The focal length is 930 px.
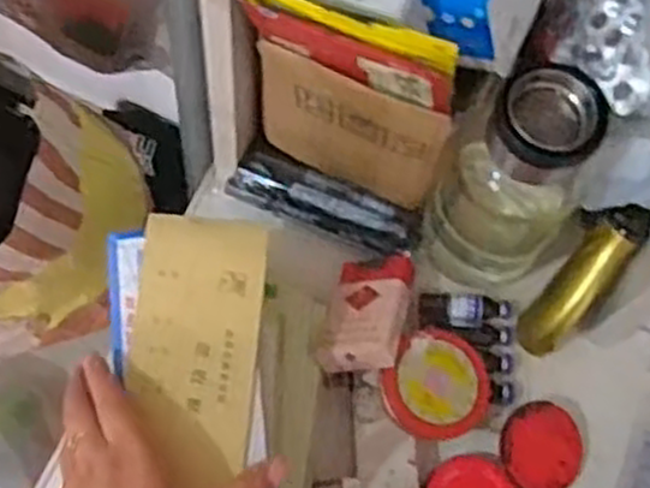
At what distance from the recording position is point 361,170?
633 millimetres

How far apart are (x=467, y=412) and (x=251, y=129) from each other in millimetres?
248

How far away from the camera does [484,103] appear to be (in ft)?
1.852

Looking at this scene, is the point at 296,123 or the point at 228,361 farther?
the point at 296,123

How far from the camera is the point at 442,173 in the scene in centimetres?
59.6

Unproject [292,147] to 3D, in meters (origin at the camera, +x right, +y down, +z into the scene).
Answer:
(-0.022, -0.067, 0.639)

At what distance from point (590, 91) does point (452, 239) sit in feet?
0.526

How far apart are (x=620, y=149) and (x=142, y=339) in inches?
12.42

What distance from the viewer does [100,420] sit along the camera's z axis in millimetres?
502

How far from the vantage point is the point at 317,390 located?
0.634 metres

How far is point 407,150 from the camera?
0.580m

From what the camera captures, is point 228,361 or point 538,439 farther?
point 538,439

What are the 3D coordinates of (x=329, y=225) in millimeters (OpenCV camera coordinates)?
(3, -14, 684)

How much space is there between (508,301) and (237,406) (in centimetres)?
23.5

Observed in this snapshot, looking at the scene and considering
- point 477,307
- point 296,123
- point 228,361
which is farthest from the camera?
point 477,307

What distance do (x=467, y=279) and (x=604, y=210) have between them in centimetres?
10.7

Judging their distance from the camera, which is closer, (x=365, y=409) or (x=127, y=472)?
(x=127, y=472)

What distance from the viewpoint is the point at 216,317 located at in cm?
55.1

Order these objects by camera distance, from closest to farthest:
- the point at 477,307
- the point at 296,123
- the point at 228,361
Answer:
the point at 228,361
the point at 296,123
the point at 477,307

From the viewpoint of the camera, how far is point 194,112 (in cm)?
63.1

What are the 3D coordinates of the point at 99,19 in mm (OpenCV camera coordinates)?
(-185, -184, 758)

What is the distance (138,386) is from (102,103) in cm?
93.2

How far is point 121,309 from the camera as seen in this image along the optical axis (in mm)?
558
